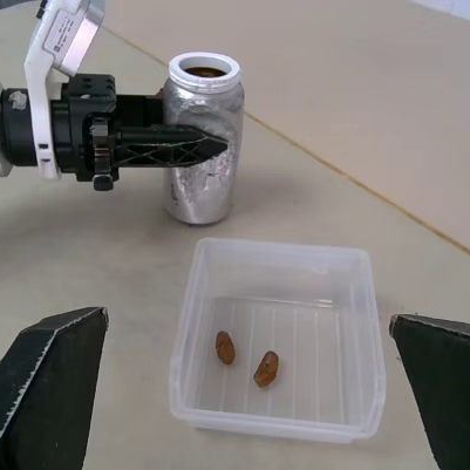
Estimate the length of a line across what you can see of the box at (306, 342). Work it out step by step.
Real size ≈ 10.7 cm
Edge pixels: (177, 332), (382, 348)
Apparent size = √((382 − 177)² + (348 − 332)²) = 206 px
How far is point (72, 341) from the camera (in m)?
0.08
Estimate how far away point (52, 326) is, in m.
0.08
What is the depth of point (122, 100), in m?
0.29
